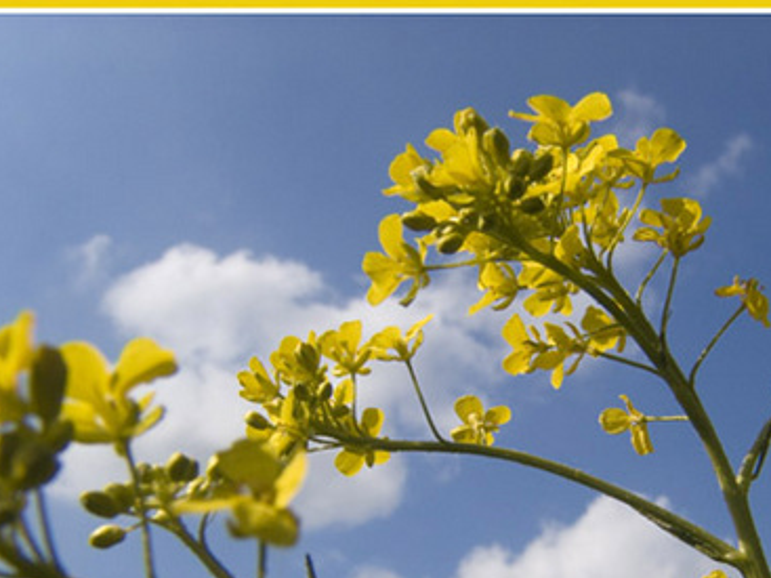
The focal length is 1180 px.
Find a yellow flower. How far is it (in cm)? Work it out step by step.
Pixel: (255, 492)
Edge pixels: (211, 469), (299, 524)
Span in pixels = √((299 − 211)² + (524 − 469)²) = 104 px
Physical span ≈ 1.0 cm
Depth = focal length × physical span ÷ span in pixels = 1180 × 1.0 ÷ 104 = 11.3 cm
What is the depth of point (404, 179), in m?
0.20
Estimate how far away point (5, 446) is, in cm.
11.6
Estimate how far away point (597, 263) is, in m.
0.20
